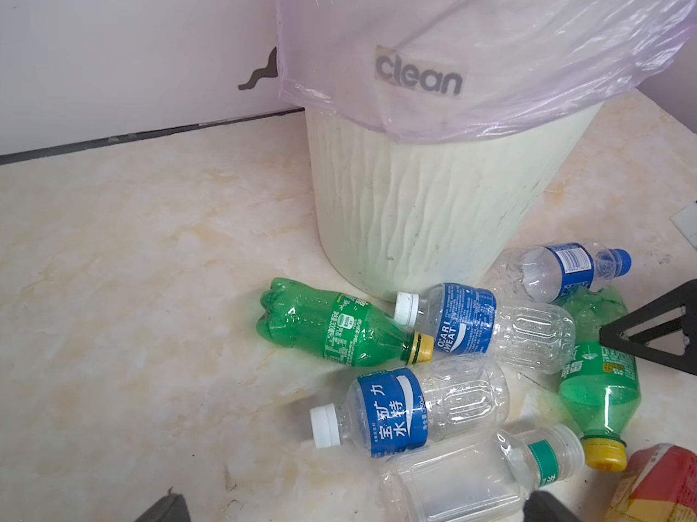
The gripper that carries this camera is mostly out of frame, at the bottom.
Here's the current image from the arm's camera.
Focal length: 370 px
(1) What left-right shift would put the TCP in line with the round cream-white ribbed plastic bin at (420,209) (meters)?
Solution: Right 0.06 m.
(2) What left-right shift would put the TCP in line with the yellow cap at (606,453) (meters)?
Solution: Right 0.21 m.
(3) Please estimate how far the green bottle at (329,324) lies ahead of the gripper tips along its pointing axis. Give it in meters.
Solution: Roughly 0.22 m.
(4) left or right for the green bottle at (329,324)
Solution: Left.
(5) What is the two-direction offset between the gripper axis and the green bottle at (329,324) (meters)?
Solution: Left 0.02 m; down 0.07 m.
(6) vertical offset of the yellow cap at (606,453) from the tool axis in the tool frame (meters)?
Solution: Down 0.14 m.
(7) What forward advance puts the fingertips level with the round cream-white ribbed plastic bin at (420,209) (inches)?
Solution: Roughly 9 in.
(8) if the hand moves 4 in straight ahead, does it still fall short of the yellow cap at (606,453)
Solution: Yes.
